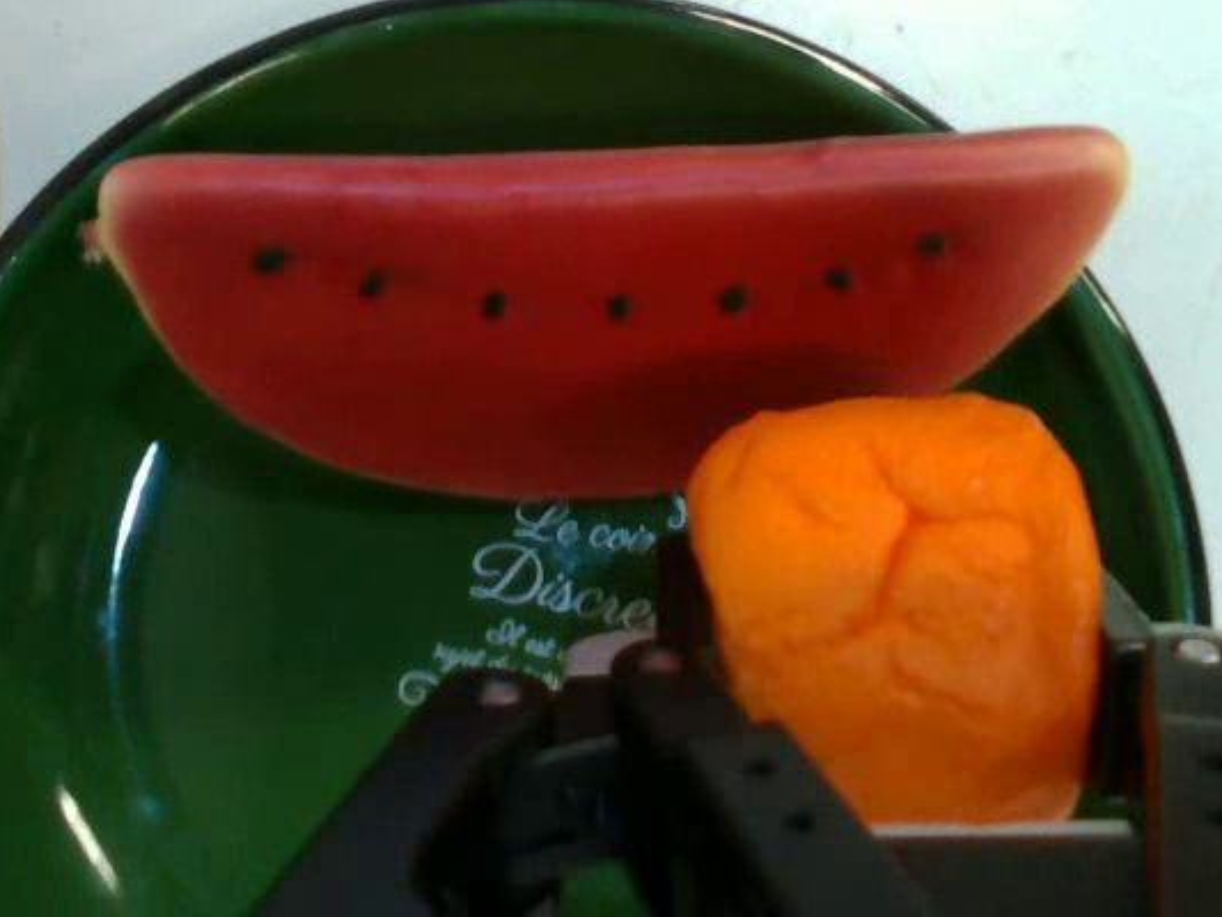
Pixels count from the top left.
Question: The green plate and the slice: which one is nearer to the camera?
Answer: the slice

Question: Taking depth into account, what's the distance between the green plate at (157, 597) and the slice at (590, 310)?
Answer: about 10 cm

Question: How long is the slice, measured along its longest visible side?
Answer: about 14 cm

